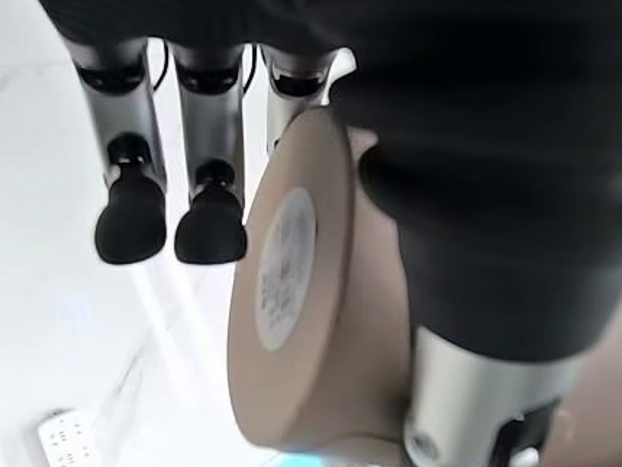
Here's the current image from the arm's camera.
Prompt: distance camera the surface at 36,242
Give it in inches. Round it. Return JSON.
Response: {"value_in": 28}

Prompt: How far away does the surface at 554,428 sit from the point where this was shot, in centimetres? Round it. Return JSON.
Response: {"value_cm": 11}

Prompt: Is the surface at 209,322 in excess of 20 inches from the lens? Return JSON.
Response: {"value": true}

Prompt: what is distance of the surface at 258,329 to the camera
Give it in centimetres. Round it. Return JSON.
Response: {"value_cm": 12}

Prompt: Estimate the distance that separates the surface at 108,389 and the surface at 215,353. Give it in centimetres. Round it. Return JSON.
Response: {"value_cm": 21}

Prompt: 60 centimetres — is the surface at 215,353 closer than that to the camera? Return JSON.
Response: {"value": false}

